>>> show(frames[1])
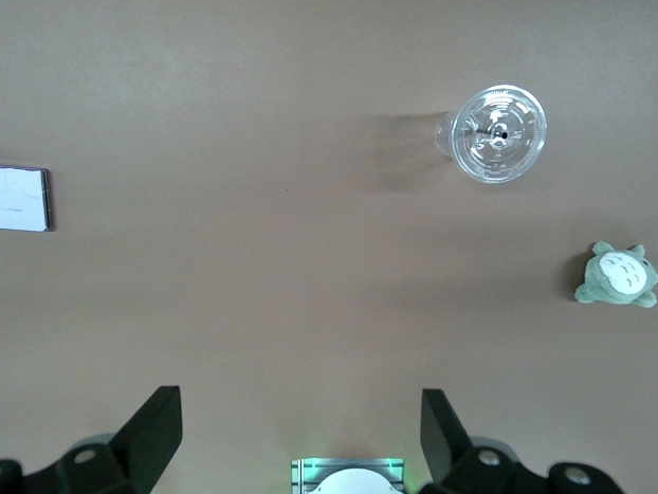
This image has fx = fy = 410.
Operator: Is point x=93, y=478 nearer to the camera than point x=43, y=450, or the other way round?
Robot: Point x=93, y=478.
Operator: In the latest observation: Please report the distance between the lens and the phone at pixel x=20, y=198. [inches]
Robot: 21.7 inches.
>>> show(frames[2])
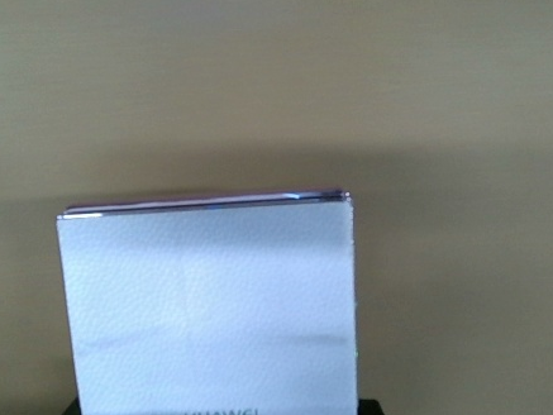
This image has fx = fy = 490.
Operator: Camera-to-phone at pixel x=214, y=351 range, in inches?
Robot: 4.8 inches.
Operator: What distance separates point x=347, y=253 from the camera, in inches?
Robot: 4.8 inches.
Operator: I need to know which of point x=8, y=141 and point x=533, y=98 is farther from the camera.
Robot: Point x=533, y=98.
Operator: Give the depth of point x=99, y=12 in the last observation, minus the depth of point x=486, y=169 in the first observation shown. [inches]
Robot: -10.6 inches.
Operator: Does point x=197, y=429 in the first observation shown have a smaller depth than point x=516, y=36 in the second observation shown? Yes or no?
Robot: No.
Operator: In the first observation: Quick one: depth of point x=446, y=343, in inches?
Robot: 25.4 inches.
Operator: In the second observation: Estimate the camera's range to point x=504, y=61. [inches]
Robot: 7.4 inches.
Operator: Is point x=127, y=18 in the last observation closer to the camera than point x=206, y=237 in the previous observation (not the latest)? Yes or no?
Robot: Yes.
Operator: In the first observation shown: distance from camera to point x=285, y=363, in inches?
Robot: 25.6 inches.
